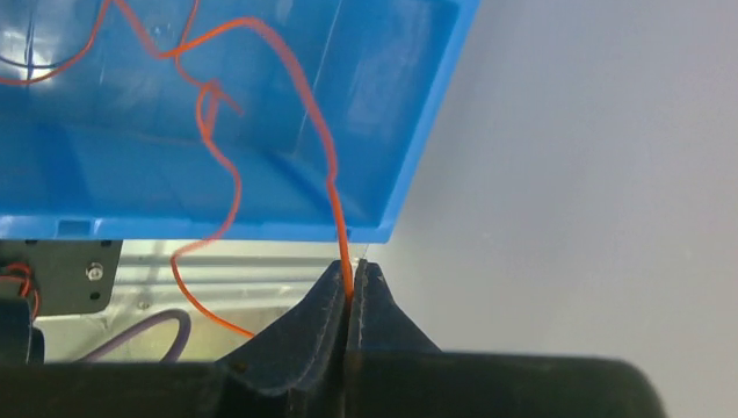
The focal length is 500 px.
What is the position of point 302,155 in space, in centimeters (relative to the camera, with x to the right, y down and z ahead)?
(-4.8, -3.9, 36.2)

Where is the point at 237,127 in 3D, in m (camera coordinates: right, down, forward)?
(-0.088, -0.055, 0.334)

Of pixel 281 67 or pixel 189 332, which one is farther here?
pixel 189 332

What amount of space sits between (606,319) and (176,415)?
1.029 ft

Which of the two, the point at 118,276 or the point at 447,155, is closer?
the point at 118,276

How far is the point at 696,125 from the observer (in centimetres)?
26.9

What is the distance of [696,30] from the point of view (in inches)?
10.67

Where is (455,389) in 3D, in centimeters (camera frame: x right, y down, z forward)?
(0.6, 1.2, 3.2)

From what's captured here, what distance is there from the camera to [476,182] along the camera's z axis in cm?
37.7

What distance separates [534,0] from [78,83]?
296 mm

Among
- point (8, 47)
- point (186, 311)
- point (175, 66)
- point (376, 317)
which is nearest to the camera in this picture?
point (376, 317)

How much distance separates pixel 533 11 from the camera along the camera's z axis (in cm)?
34.7

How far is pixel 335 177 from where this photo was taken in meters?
0.327

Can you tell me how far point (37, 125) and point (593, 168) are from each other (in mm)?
321

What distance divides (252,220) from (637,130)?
0.743 ft

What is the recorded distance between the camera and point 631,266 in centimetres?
29.0

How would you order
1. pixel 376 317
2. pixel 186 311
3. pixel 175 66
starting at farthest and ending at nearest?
pixel 186 311 → pixel 175 66 → pixel 376 317

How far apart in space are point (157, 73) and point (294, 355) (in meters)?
0.263

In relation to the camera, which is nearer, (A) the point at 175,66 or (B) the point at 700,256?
(B) the point at 700,256

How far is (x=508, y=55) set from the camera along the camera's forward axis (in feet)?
1.181

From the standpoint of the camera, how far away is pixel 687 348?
0.266m

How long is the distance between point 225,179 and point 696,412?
285mm

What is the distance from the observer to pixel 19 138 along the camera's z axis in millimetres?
244
